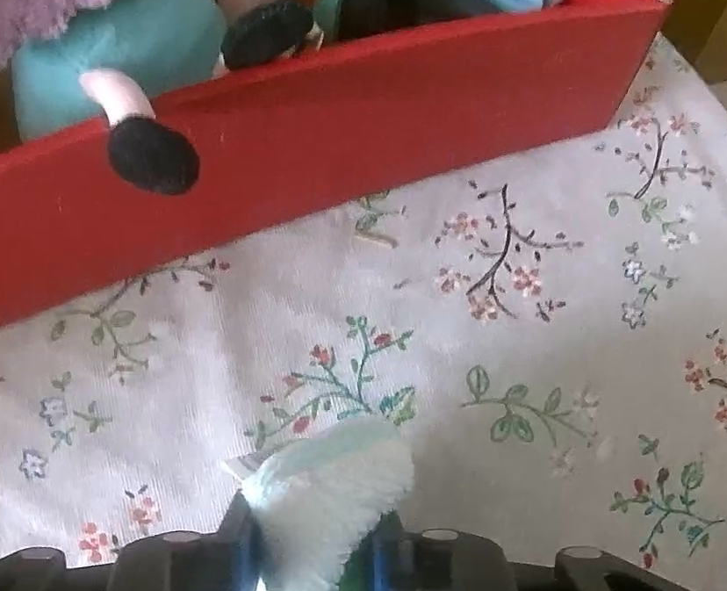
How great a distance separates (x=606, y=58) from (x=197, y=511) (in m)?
0.20

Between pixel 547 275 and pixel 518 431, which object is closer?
pixel 518 431

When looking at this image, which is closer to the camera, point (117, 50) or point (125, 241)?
point (117, 50)

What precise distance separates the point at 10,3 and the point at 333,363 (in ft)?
0.44

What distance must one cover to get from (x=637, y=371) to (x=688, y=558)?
0.06 metres

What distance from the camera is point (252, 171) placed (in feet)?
0.60

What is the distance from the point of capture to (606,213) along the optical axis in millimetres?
231

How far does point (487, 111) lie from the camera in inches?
8.15

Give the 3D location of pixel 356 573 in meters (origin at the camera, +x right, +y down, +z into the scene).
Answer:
(-0.001, 0.050, 0.111)

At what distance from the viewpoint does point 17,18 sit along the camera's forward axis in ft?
0.44

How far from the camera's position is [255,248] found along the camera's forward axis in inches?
8.27

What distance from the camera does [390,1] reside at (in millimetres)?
203

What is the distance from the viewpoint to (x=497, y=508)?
7.03 inches

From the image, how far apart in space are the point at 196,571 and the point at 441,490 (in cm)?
10.0

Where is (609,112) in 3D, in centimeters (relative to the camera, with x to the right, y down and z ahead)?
(9.7, -7.3, 23.8)

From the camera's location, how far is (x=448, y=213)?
223 millimetres

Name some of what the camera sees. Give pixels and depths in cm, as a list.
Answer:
- long red cardboard box (316, 169): 19.6 cm
- counter (492, 326): 20.5 cm
